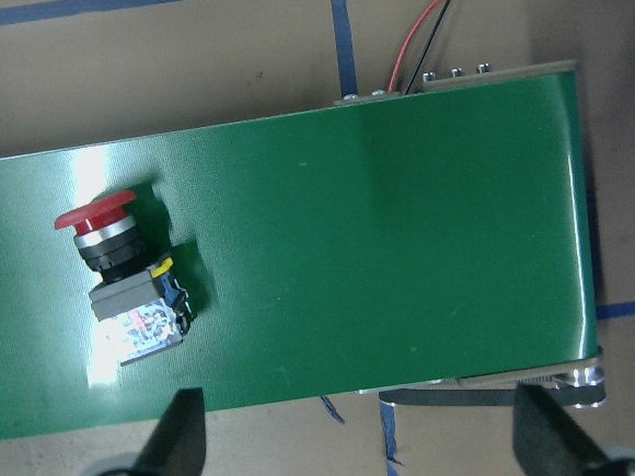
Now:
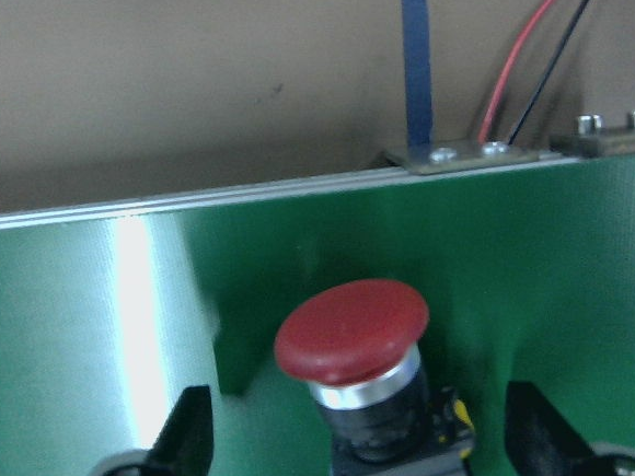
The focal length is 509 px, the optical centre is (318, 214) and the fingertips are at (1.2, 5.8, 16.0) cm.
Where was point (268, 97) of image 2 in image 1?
[254, 81]
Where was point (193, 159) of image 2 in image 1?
[208, 122]
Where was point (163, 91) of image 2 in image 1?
[188, 79]
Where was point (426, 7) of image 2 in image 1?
[348, 23]
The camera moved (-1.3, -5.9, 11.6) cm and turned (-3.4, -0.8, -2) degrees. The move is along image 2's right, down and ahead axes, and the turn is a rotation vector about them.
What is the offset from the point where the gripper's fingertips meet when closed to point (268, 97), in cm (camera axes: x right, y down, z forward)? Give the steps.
Match in image 1: (254, 81)
Lens distortion: small
Corrected for the turn = (254, 81) rotated by (3.4, 0.8, 2) degrees = (265, 46)
Parallax in y = 46 − 97 = -51 px
Pixels from centre = 46 − 214 = -168 px
Depth = (focal length × move down − pixels from centre × move ahead) / parallax = (509 × (-5.9) − (-168) × 11.6) / (-51) = (-3003.1 − (-1948.8)) / (-51) = -1054.3 / (-51) = 20.7 cm
Right of the camera = (x − centre x) × depth / focal length = (268 − 318) × 20.7 / 509 = -2.0 cm
Down from the camera = (y − centre y) × depth / focal length = (97 − 214) × 20.7 / 509 = -4.8 cm
From the fingertips = (right, down, depth) − fingertips = (-2.0, -4.8, 20.7) − (1.2, 5.8, 16.0) = (-3.2, -10.6, 4.7) cm
Between the fingers? no
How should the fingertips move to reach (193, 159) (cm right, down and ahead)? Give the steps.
Match in image 1: (208, 122)
Lens distortion: small
Corrected for the turn = (208, 122) rotated by (3.4, 0.8, 2) degrees = (218, 87)
Parallax in y = 87 − 159 = -72 px
Pixels from centre = 87 − 214 = -127 px
Depth = (focal length × move down − pixels from centre × move ahead) / parallax = (509 × (-5.9) − (-127) × 11.6) / (-72) = (-3003.1 − (-1473.2)) / (-72) = -1529.9 / (-72) = 21.2 cm
Right of the camera = (x − centre x) × depth / focal length = (193 − 318) × 21.2 / 509 = -5.2 cm
Down from the camera = (y − centre y) × depth / focal length = (159 − 214) × 21.2 / 509 = -2.3 cm
From the fingertips = (right, down, depth) − fingertips = (-5.2, -2.3, 21.2) − (1.2, 5.8, 16.0) = (-6.4, -8.1, 5.2) cm
Between the fingers? no
